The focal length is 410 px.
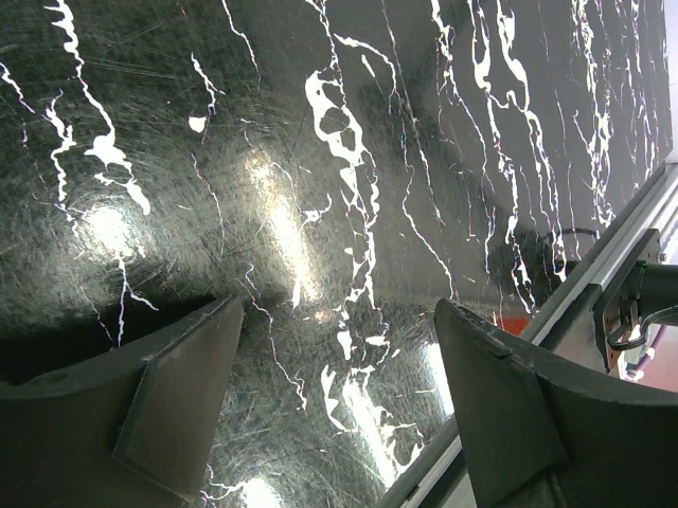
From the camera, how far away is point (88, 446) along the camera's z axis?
0.06 m

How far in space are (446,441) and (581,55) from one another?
33.4 cm

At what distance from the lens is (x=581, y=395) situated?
66 millimetres

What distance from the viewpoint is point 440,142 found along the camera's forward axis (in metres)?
0.23

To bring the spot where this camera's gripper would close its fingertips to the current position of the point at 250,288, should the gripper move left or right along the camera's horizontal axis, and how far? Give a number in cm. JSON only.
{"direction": "left", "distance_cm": 3.3}

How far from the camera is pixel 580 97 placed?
1.152ft

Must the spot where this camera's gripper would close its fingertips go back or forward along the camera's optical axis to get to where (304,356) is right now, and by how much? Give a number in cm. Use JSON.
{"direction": "forward", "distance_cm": 2.7}

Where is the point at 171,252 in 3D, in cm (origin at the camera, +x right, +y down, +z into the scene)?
(-5.7, -0.2, 13.9)

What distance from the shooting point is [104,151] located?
0.12 metres

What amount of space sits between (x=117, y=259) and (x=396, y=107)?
14.7cm

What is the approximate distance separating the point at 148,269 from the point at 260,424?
0.249ft

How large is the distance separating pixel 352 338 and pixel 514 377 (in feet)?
0.37

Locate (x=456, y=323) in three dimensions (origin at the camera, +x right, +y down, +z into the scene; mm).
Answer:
(36, 20, 128)

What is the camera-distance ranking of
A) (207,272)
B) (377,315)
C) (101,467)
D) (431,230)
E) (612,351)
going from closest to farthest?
(101,467), (207,272), (377,315), (431,230), (612,351)

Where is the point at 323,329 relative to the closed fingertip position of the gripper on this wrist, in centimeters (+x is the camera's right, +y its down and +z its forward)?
(-0.6, 1.2, 3.4)

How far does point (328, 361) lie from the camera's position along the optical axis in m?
0.18

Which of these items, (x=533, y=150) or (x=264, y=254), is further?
(x=533, y=150)

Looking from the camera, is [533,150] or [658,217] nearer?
[533,150]

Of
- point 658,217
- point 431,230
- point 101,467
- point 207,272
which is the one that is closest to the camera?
point 101,467

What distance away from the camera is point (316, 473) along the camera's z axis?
183 millimetres

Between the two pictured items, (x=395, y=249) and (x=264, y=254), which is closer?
(x=264, y=254)

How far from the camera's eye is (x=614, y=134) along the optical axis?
1.337 feet

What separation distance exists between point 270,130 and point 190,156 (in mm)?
35

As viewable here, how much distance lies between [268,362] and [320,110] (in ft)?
0.35

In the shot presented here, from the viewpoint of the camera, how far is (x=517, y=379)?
84mm

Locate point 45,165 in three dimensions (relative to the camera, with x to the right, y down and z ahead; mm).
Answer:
(-84, -26, 116)

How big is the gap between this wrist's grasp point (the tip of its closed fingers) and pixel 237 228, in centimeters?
4.8
